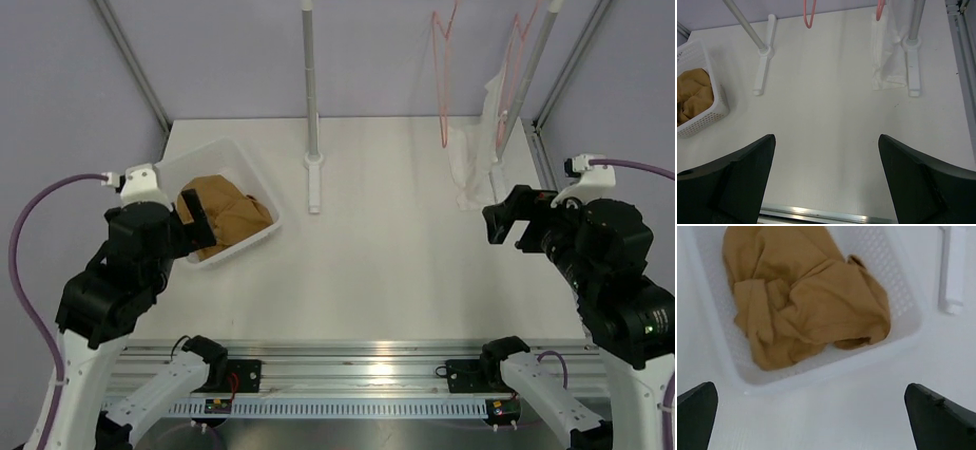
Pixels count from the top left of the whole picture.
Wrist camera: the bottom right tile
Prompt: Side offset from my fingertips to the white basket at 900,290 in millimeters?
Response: 110mm right

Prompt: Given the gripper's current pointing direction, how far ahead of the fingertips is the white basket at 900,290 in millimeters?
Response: 262mm

